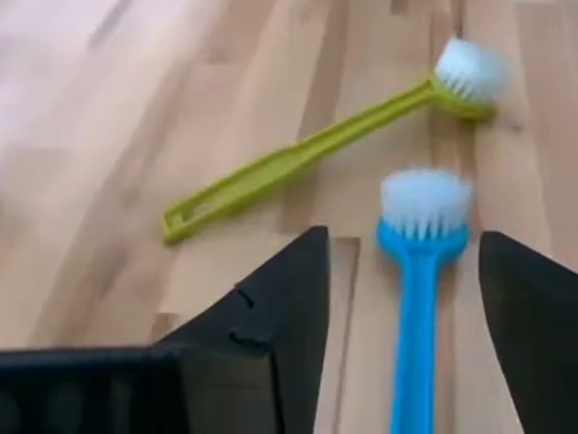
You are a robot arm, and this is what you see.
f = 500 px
Prompt: Under 5 centimeters from my fingertips to the handle near (413, 335)? Return JSON.
Response: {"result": false}

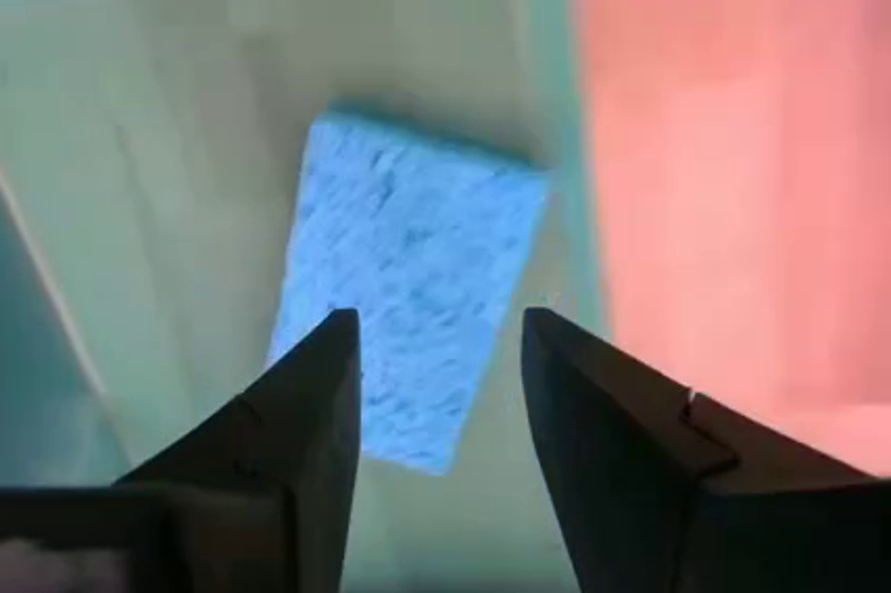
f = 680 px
Prompt: Under 4 centimeters from my fingertips to the blue sponge near (412, 285)? Return JSON.
Response: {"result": false}

